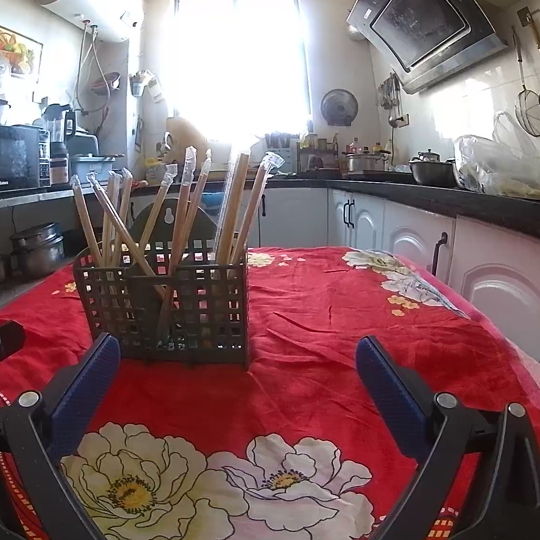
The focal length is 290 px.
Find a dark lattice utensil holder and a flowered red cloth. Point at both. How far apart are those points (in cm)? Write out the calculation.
Dark lattice utensil holder: pixel (120, 299), depth ≈ 27.1 cm
Flowered red cloth: pixel (276, 460), depth ≈ 16.3 cm
Offset across the image ≈ 17.2 cm
Depth offset = 27.1 - 16.3 = 10.8 cm
Distance = √(offset across the image² + depth offset²) = √(17.2² + 10.8²) = 20.3 cm
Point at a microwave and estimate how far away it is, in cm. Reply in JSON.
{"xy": [19, 166], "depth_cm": 86.0}
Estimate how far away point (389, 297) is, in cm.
38.2
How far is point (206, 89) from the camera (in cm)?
211.5
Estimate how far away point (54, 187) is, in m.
1.096
